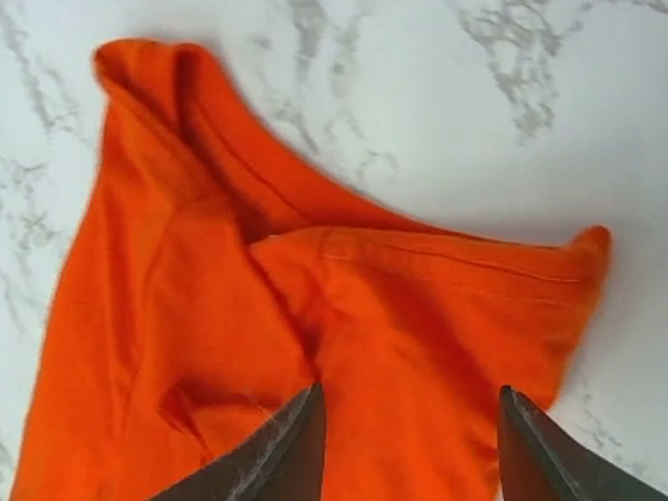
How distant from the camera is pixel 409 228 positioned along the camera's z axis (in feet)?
0.745

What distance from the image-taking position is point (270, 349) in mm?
246

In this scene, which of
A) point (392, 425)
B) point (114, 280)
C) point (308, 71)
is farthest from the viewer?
point (114, 280)

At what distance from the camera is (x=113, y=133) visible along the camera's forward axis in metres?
0.289

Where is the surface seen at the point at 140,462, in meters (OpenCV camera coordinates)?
(-0.079, 0.087, 0.281)

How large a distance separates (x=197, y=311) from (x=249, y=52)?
0.327ft

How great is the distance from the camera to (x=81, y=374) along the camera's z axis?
0.301 meters

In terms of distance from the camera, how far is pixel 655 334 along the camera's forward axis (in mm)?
187

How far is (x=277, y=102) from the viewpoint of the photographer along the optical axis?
0.855 feet

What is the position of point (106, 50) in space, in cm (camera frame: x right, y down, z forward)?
(-9.0, -7.9, 28.9)

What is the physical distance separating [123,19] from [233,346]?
0.149 metres

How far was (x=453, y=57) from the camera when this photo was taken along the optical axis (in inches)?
8.73

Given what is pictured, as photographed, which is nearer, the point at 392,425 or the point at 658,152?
the point at 658,152

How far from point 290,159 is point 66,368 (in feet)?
0.460

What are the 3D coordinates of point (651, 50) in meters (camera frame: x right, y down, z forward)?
(0.091, -0.057, 0.188)

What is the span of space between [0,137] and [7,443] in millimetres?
153

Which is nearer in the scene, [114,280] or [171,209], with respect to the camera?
[171,209]

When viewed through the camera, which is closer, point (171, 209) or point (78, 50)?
point (171, 209)

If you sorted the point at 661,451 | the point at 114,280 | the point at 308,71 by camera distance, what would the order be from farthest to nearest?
the point at 114,280 > the point at 308,71 > the point at 661,451

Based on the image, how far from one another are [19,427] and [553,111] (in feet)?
0.981

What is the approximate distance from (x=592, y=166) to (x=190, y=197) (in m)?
0.145

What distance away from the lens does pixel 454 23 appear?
221 mm

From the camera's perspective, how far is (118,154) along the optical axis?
28.7cm
